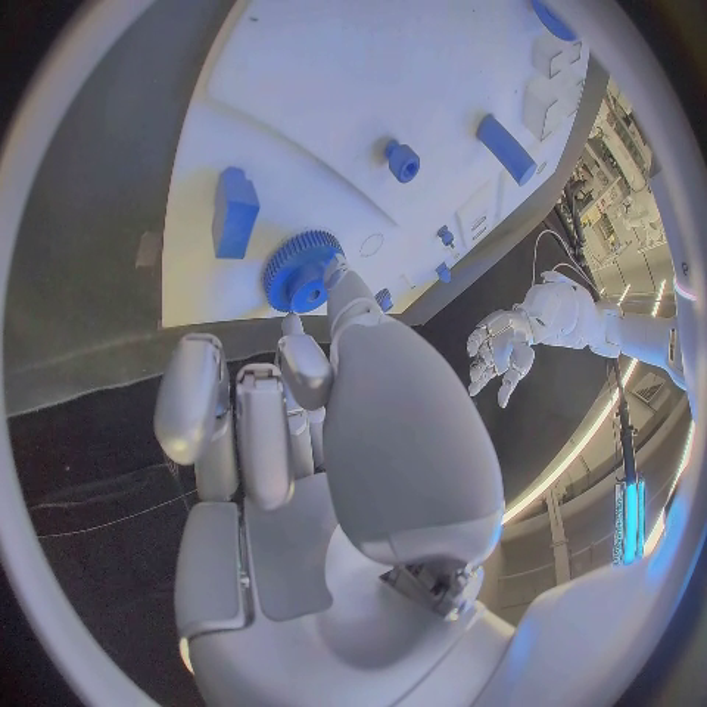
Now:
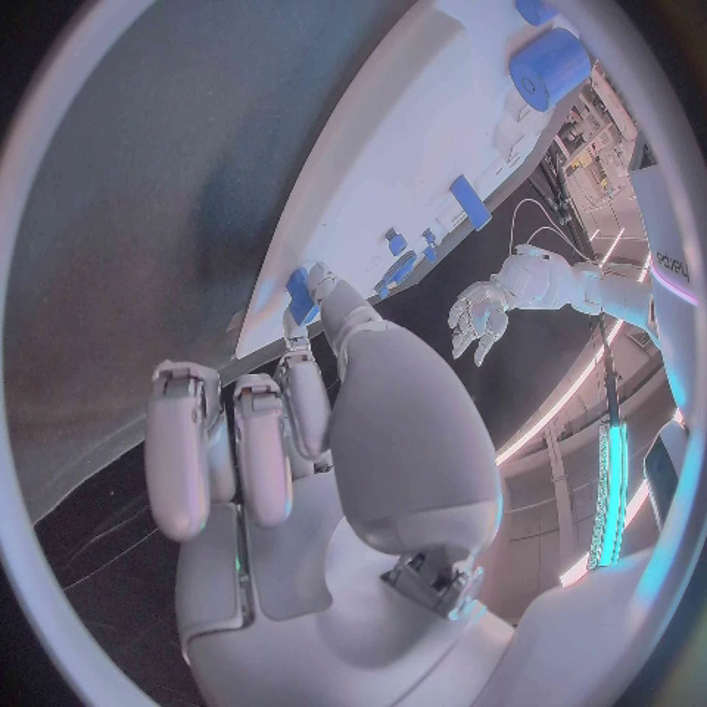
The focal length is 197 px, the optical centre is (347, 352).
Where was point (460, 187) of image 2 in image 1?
[491, 128]
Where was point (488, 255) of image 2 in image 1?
[504, 299]
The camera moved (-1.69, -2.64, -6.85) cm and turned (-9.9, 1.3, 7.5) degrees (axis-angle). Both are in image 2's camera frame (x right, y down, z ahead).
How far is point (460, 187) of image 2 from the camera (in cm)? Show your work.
Same point in image 1: (491, 128)
Lens distortion: too large to triangulate
Estimated depth ~ 11.9 cm
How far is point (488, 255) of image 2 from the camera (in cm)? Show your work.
Same point in image 1: (504, 299)
Lens distortion: too large to triangulate
Estimated depth ~ 63.5 cm
